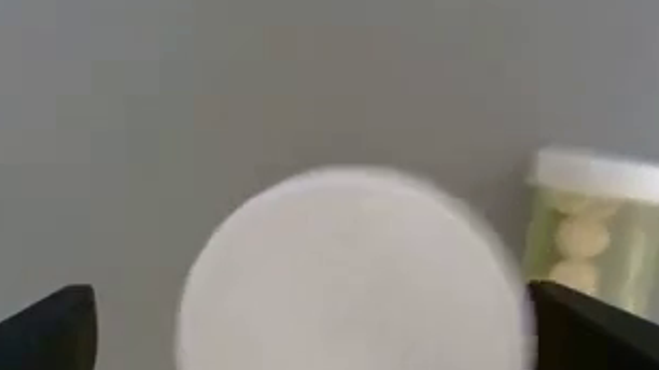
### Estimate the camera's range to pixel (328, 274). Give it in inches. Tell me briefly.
Depth: 3.3 inches.

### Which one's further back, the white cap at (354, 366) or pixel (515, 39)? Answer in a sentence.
Pixel (515, 39) is further.

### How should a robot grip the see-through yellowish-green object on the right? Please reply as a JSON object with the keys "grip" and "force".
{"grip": "around the sides of the body", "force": "gentle but firm"}

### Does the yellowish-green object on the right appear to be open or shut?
It appears to be shut.

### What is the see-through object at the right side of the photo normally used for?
Storing small items.

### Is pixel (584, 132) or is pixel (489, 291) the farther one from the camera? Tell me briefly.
Farther: pixel (584, 132)

